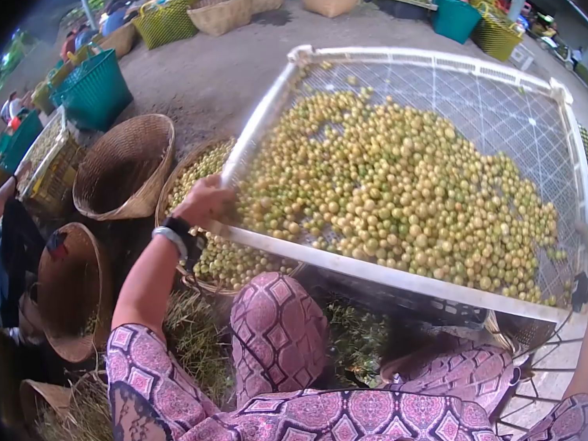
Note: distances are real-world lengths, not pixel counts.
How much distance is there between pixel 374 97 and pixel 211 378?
34.58 inches

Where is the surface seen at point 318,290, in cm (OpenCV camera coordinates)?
(7.8, 23.1, 77.2)

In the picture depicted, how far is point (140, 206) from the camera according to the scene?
2.425 ft

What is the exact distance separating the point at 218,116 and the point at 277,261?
86.1cm

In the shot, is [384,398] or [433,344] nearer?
[384,398]

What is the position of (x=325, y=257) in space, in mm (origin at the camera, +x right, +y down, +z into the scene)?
(48, 56, 365)

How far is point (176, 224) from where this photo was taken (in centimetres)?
36.8

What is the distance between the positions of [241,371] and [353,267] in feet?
0.826

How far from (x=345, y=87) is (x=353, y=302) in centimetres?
63.5

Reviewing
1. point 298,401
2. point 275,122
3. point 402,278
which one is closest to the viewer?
point 298,401

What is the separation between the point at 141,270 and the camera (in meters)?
0.282

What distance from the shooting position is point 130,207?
708 mm

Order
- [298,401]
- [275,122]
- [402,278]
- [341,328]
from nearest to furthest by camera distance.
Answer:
[298,401] < [402,278] < [275,122] < [341,328]

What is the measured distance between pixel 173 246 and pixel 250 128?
327 mm

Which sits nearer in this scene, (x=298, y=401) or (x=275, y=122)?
(x=298, y=401)

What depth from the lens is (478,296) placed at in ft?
0.885

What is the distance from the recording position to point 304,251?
37.5 centimetres

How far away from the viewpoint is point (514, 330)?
598 millimetres

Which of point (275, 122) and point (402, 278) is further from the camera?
point (275, 122)

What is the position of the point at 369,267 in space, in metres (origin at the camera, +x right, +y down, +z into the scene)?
(0.112, 0.070, 0.341)

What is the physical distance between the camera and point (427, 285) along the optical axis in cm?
30.0

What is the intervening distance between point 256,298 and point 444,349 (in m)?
0.540

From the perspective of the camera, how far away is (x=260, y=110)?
0.554m
